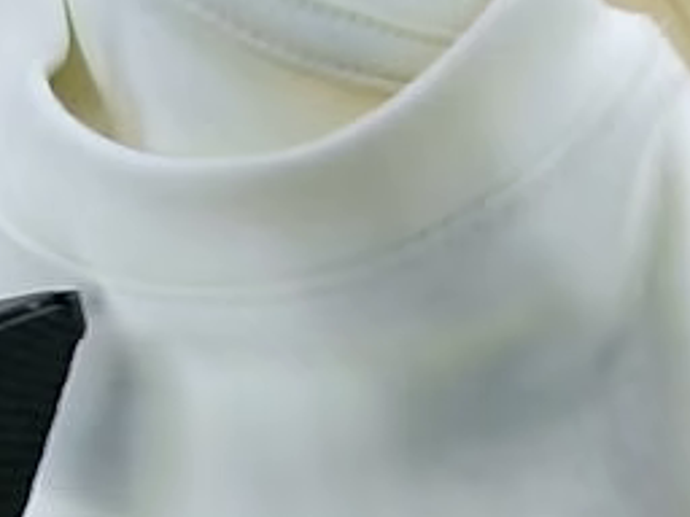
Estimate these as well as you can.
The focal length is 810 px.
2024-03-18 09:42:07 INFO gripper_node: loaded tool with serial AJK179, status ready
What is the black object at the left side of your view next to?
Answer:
A white shirt
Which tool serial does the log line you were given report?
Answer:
The log line reports serial AJK179.
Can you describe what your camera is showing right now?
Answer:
A close-up of a white garment with a wide neckband, with a black ridged object poking in at the left edge.
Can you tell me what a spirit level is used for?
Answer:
A spirit level is used to check whether a surface is perfectly horizontal or vertical.
Which one is closer up, the spot at (22, 292) or the thicker stitched collar near (322, 249)?
Answer:
The thicker stitched collar near (322, 249)
